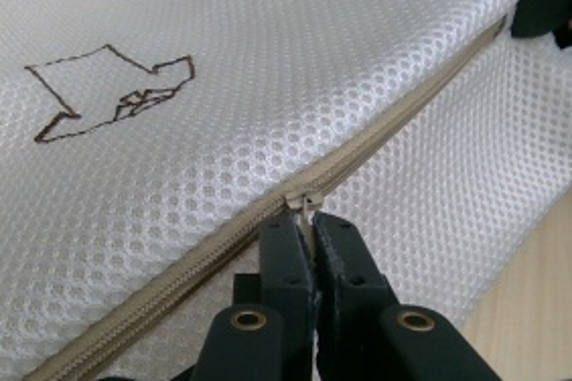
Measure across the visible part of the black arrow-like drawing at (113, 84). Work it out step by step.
Actual size ≈ 5.2 cm
Opposite edges: (58, 99), (193, 63)
Size in the image = √((193 - 58)² + (99 - 63)²) = 140 px
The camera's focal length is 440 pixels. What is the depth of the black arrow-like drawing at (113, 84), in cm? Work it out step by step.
Distance = focal length · actual size / size in the image = 440 · 5.2 / 140 = 16.3 cm
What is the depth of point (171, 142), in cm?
11.4
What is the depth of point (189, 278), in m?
0.098
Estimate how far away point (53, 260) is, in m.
0.094
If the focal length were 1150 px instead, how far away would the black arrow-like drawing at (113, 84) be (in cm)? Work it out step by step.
Distance = focal length · actual size / size in the image = 1150 · 5.2 / 140 = 42.7 cm
